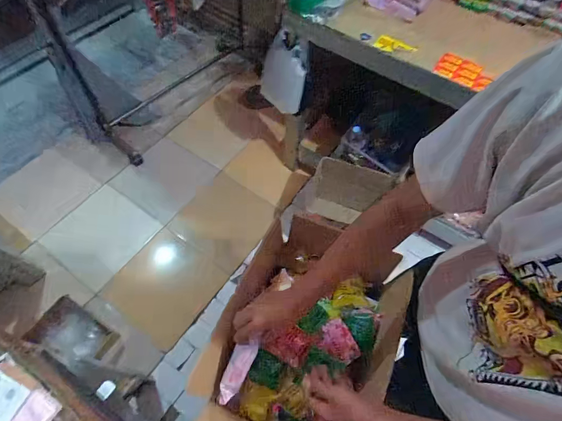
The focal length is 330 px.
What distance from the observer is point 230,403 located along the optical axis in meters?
0.654

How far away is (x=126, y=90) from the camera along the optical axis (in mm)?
1630

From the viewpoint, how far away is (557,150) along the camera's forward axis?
0.250 metres

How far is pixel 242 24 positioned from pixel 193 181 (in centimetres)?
104.3

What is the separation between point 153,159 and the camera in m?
1.687

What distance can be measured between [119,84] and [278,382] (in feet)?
5.049

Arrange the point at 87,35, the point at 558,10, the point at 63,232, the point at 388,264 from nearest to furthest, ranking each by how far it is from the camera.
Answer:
the point at 388,264
the point at 558,10
the point at 63,232
the point at 87,35

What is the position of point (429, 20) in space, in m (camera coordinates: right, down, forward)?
(0.486, -0.621, 1.076)

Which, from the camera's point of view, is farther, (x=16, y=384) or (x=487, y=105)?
(x=16, y=384)

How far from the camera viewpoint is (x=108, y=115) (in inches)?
65.64

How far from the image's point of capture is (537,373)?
29.0 centimetres

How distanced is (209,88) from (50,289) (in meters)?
1.336

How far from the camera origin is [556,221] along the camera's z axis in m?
0.253

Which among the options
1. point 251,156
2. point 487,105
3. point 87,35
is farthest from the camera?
point 87,35

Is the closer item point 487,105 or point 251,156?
point 487,105

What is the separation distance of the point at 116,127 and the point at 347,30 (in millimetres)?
1270

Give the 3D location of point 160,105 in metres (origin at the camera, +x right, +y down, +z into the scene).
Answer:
(-0.663, -0.580, 1.810)

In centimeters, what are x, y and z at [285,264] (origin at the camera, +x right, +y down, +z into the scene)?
(1.0, 12.7, 77.8)

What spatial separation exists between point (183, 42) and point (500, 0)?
179.1cm

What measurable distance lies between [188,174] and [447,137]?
1.498 m

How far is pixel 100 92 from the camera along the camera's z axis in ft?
5.102

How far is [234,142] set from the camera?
174.8 cm

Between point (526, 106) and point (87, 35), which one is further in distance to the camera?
point (87, 35)
